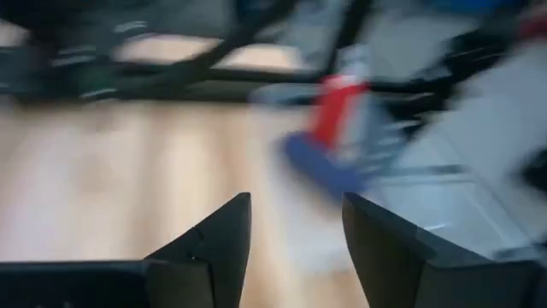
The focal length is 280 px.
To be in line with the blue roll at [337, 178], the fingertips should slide 6.2 cm right.
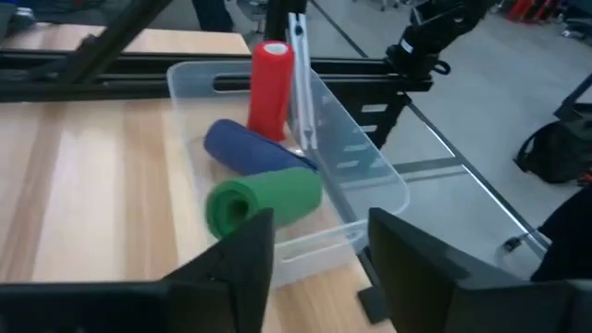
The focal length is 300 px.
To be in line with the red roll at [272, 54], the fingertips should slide 3.3 cm left.
